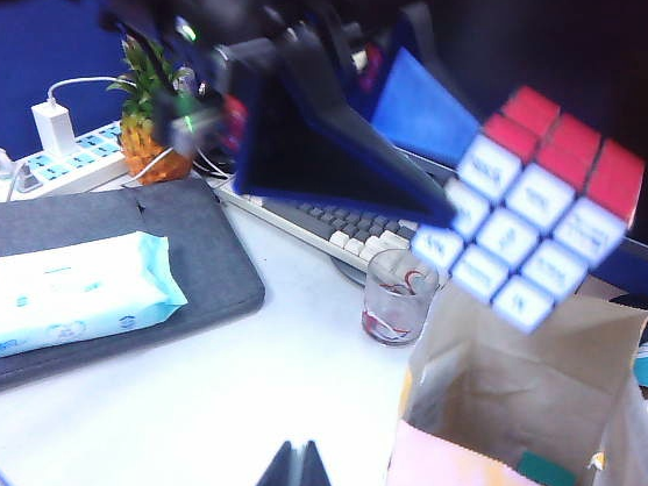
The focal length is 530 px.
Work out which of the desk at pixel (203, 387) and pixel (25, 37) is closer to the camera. the desk at pixel (203, 387)
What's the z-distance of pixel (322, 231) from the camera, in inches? 28.0 in
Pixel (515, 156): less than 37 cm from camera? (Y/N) Y
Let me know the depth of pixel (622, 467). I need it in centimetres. 26.6 cm
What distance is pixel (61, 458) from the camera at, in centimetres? 49.0 cm
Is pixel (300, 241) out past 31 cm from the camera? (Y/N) Y
